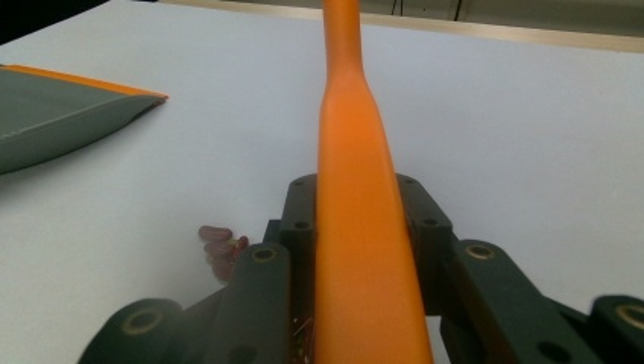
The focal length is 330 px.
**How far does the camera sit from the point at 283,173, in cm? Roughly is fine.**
19 cm.

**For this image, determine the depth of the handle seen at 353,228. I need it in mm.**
79 mm.

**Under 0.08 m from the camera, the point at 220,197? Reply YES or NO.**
NO.

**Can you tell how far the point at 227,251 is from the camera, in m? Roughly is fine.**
0.16 m.

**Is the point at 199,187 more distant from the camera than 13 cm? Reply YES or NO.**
YES.

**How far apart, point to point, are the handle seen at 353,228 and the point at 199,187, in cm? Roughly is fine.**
13 cm.

